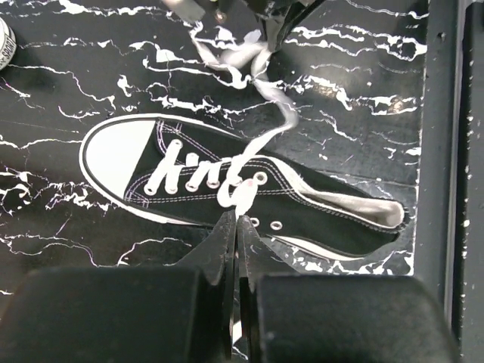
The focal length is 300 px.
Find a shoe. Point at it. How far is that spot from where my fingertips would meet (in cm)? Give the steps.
Where the fingertips would meet: pixel (239, 222), depth: about 14.9 cm
Shoe: pixel (169, 168), depth: about 21.7 cm
Ahead = object depth - fingertip depth = 21.7 - 14.9 = 6.8 cm
Right of the fingertips: about -5.3 cm
Down from the fingertips: about -3.1 cm
Total distance = sqrt(ahead^2 + right^2 + down^2) = sqrt(6.8^2 + (-5.3)^2 + (-3.1)^2) = 9.2 cm
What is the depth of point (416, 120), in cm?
27.8
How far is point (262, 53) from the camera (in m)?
0.287
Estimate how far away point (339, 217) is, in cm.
20.9
